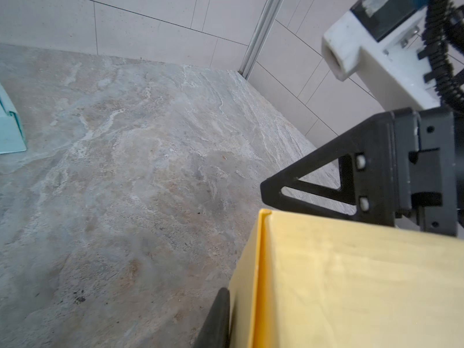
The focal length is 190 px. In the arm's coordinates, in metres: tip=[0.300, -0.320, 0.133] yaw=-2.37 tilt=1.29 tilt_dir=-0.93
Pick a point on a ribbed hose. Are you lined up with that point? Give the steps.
Ribbed hose: at (442, 30)
Going straight down, the gripper lands at: (238, 298)
Gap right in the image ≈ 0.084 m
Gap up in the image ≈ 0.116 m
Image right, in the arm's axes = (cos(yaw), sin(yaw)) = (cos(-2.37), sin(-2.37)) = (-0.717, -0.697)
Image up, in the arm's axes = (-sin(yaw), cos(yaw)) = (0.697, -0.717)
Move = gap right × image right + gap up × image up = 0.084 × (-0.717, -0.697) + 0.116 × (0.697, -0.717) = (0.021, -0.142) m
New position = tip + move = (0.300, -0.320) + (0.021, -0.142) = (0.321, -0.462) m
Length of the move = √(0.021² + (-0.142)²) = 0.144 m
Lined up (within 0.02 m)? 0.144 ≥ 0.02, so no
